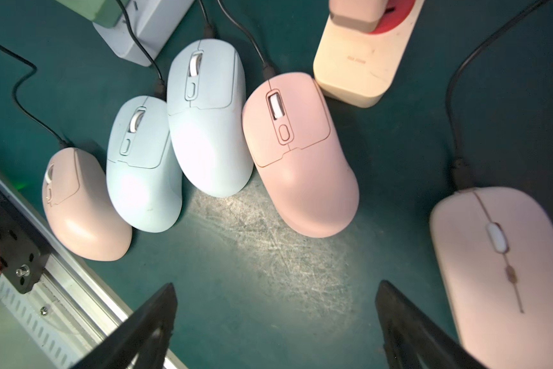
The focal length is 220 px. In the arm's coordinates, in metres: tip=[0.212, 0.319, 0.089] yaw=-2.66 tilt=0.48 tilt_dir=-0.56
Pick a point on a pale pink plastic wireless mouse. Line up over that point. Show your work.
Pale pink plastic wireless mouse: at (308, 177)
Where the gripper would land: (297, 241)
Error right in the image ≈ 0.011 m
Error up in the image ≈ 0.049 m
Image right, in the arm's axes = (cos(yaw), sin(yaw)) = (cos(-2.66), sin(-2.66)) = (-0.886, -0.463)
Image up, in the arm's axes = (-sin(yaw), cos(yaw)) = (0.463, -0.886)
Move = error right × image right + error up × image up = 0.011 × (-0.886, -0.463) + 0.049 × (0.463, -0.886) = (0.013, -0.049) m
Target = tip + move = (0.212, 0.319) + (0.013, -0.049) = (0.225, 0.270) m
Length of the move = √(0.013² + (-0.049)²) = 0.051 m
Lined up already (within 0.02 m)? 0.051 ≥ 0.02, so no
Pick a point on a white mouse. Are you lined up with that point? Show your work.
White mouse: at (144, 172)
Where the gripper would land: (297, 241)
Error right in the image ≈ -0.112 m
Error up in the image ≈ 0.052 m
Image right, in the arm's axes = (cos(yaw), sin(yaw)) = (cos(-2.66), sin(-2.66)) = (-0.886, -0.463)
Image up, in the arm's axes = (-sin(yaw), cos(yaw)) = (0.463, -0.886)
Move = error right × image right + error up × image up = -0.112 × (-0.886, -0.463) + 0.052 × (0.463, -0.886) = (0.123, 0.006) m
Target = tip + move = (0.212, 0.319) + (0.123, 0.006) = (0.335, 0.325) m
Length of the move = √(0.123² + 0.006²) = 0.123 m
Lined up (within 0.02 m)? 0.123 ≥ 0.02, so no
